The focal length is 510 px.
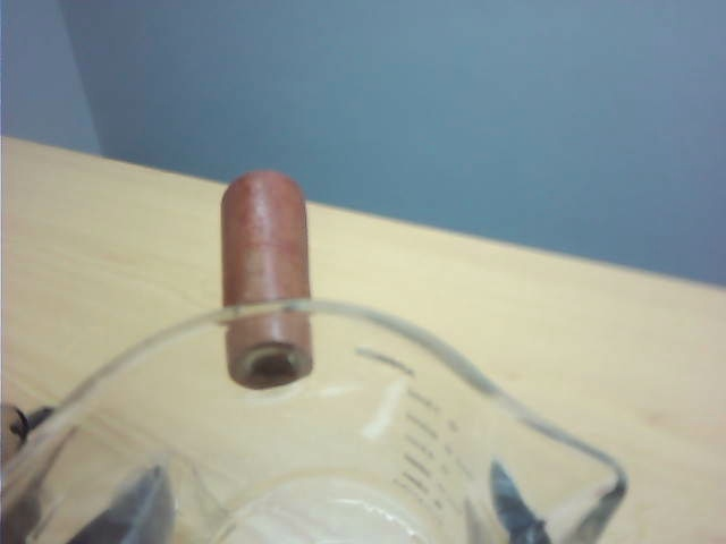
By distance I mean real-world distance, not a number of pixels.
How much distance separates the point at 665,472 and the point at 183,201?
562 mm

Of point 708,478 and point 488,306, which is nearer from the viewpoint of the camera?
point 708,478

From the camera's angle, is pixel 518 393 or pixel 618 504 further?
pixel 518 393

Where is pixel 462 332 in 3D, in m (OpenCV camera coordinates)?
(0.076, 0.051, 0.425)

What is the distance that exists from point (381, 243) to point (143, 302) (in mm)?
240

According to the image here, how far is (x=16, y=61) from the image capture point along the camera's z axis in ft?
6.161

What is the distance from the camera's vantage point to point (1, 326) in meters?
0.425

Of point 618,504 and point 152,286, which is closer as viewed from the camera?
point 618,504

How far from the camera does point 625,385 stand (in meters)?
0.375

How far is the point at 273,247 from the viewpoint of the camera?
0.102 meters

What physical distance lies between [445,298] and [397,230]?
0.449ft

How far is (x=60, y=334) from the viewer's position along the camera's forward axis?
16.46 inches

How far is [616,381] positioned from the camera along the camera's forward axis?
378mm

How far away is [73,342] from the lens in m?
0.410

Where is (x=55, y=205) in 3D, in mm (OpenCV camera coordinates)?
(-379, -78, 625)

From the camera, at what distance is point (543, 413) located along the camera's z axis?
352mm

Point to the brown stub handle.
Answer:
(267, 277)

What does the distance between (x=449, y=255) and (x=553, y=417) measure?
220mm
